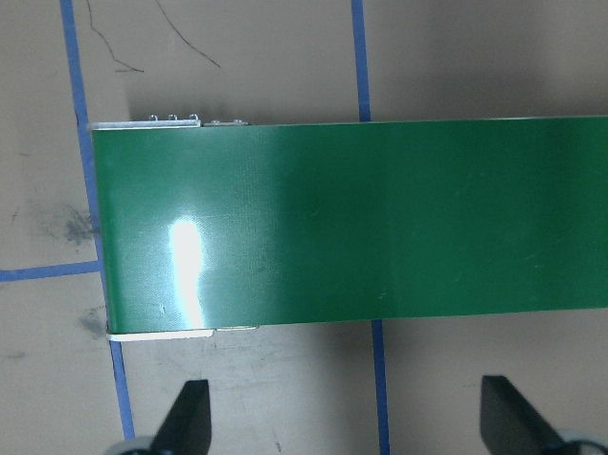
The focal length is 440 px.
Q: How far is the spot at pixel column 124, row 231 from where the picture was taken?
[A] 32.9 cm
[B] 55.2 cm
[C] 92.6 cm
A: A
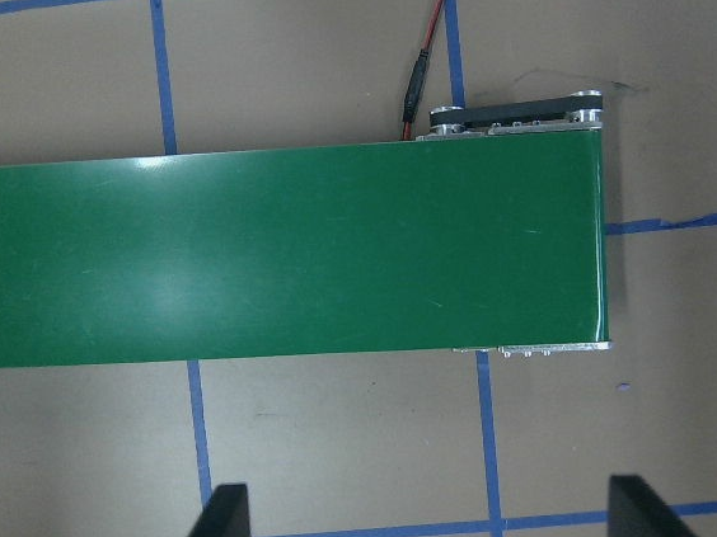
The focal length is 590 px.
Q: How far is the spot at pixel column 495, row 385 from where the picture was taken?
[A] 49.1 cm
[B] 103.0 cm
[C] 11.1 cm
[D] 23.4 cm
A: A
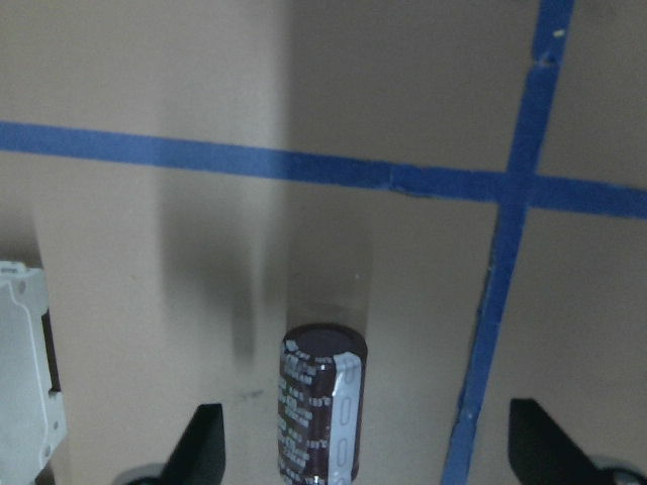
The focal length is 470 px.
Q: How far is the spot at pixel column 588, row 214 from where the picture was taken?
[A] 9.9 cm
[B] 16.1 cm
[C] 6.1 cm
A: B
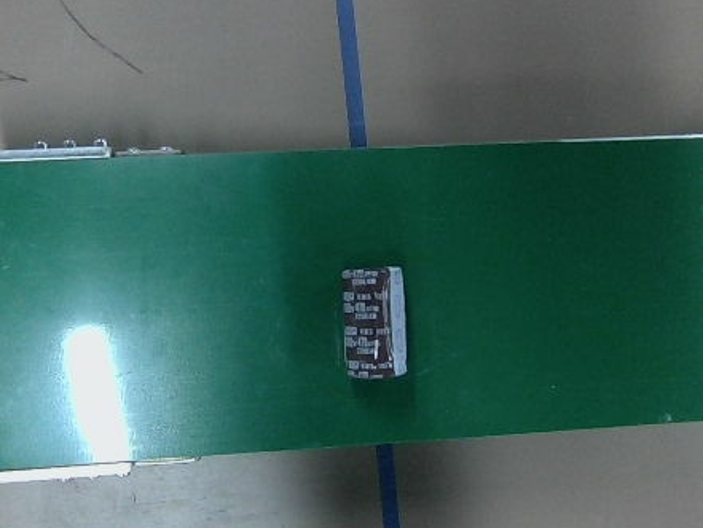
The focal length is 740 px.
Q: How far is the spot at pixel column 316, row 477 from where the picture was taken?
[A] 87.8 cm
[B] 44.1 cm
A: B
